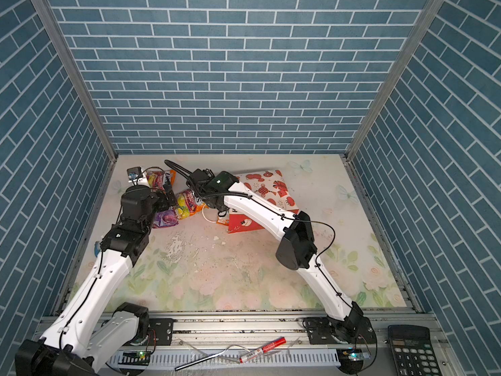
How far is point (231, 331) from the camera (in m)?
0.765
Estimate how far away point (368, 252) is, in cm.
93.6
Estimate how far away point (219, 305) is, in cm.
80.7
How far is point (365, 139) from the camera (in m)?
1.174
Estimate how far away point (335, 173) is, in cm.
119.7
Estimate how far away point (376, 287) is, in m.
0.842
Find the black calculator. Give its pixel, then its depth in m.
(412, 354), 0.697 m
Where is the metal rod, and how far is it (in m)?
(218, 354), 0.706 m
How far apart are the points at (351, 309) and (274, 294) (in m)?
0.244
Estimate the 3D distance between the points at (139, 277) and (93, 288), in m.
0.434
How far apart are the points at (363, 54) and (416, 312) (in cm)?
91.1
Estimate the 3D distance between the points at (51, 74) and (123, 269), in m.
0.728
